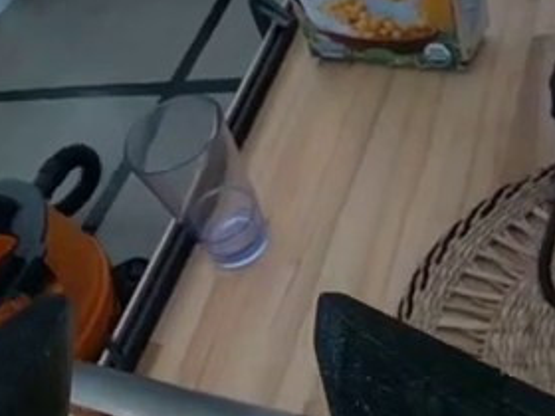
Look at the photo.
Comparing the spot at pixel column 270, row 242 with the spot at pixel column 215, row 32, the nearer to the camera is the spot at pixel column 270, row 242.
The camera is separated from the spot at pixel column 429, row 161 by 59 centimetres.
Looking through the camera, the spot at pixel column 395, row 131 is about 63 centimetres away.
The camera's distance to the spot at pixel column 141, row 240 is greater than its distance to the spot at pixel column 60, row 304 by 179 centimetres.
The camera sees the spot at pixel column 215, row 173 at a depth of 50 centimetres.
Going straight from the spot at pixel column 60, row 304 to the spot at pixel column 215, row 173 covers 41 centimetres.
